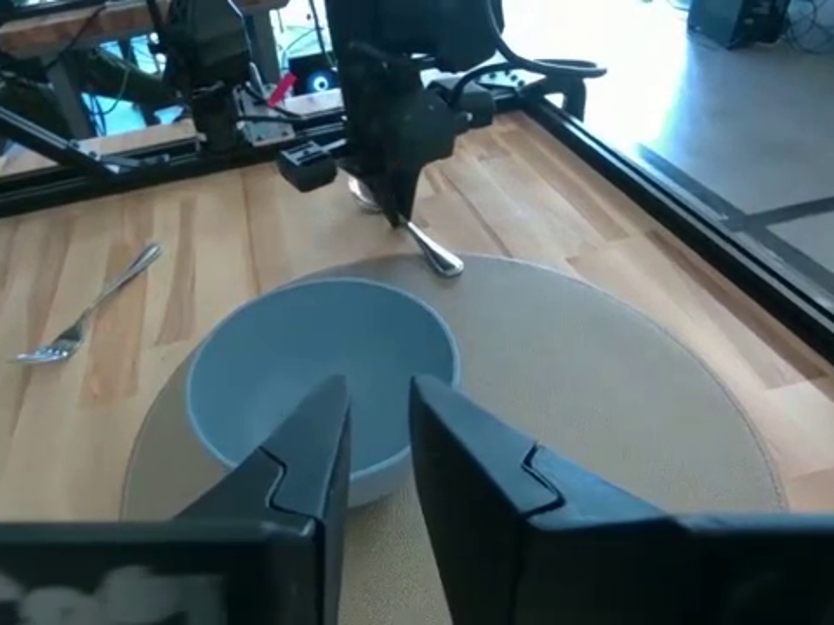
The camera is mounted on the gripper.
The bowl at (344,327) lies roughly 25.3 cm from the fingertips.
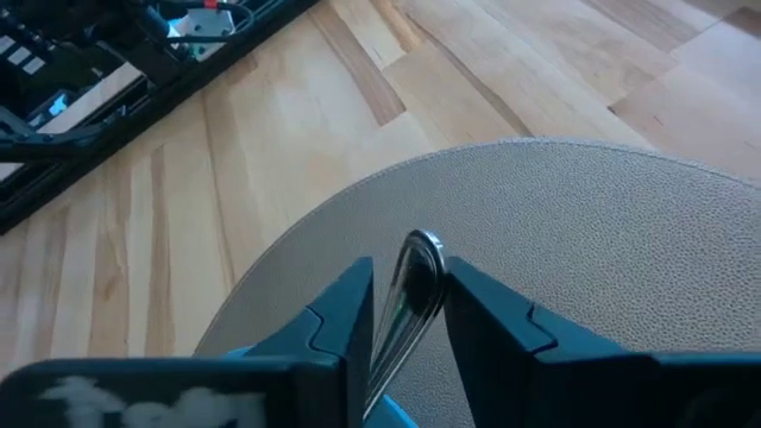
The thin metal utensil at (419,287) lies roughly 0.3 cm from the fingertips.
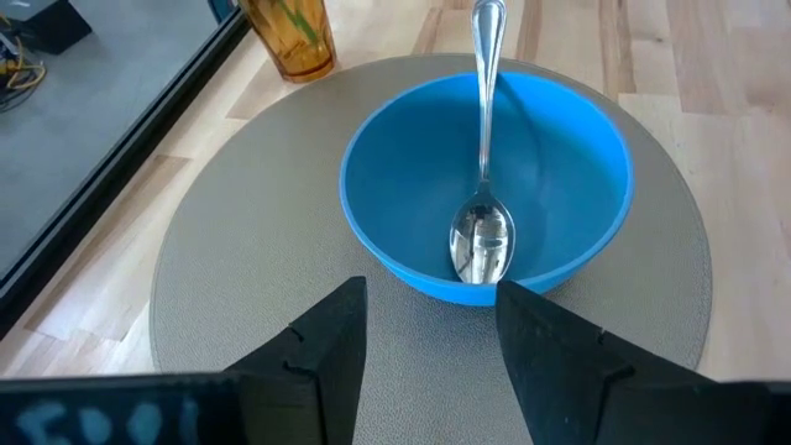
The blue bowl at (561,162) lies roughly 17.5 cm from the fingertips.
